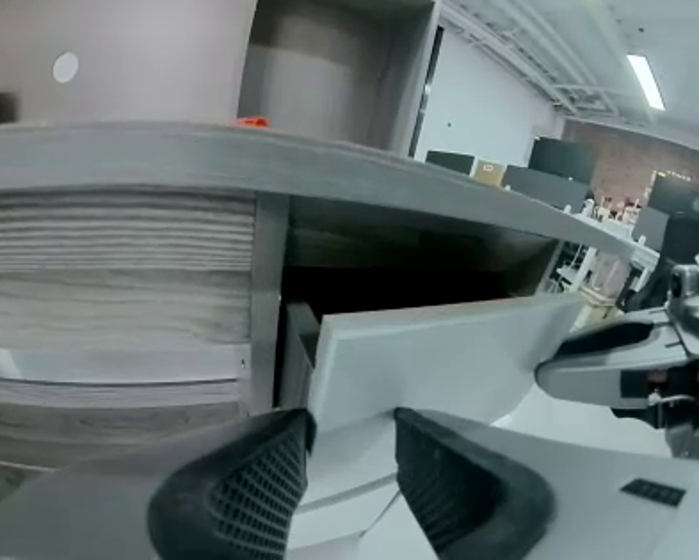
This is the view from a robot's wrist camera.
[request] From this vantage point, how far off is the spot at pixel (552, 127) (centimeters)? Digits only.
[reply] 376.6
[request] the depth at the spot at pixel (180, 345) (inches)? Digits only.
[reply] 4.0
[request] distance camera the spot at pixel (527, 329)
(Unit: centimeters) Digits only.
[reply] 12.8
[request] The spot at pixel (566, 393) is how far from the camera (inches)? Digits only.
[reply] 5.3
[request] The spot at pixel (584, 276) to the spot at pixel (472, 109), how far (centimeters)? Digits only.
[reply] 289.7
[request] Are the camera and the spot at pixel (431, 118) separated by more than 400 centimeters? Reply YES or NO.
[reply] NO
